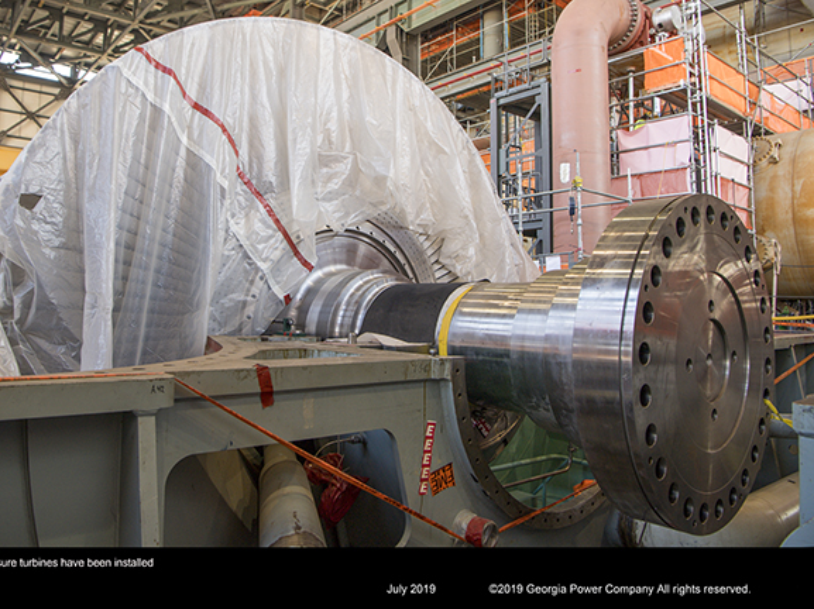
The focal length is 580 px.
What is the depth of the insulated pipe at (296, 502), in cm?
132.8
